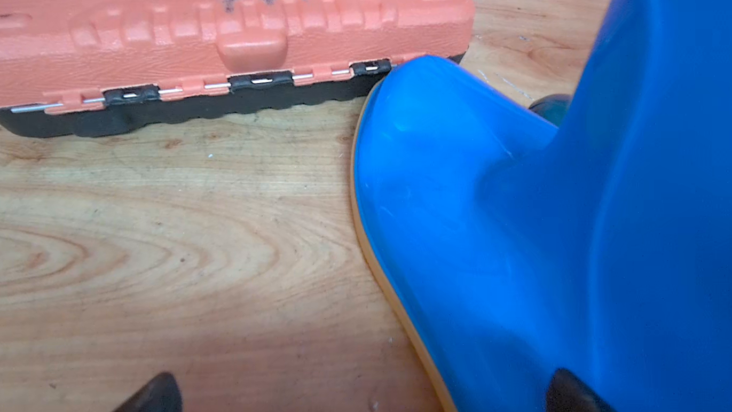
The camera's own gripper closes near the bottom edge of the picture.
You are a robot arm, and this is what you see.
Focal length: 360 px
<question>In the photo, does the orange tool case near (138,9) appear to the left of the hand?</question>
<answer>yep</answer>
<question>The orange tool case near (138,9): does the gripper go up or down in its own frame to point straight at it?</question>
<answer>up</answer>
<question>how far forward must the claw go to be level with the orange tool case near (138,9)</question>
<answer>approx. 14.5 centimetres</answer>
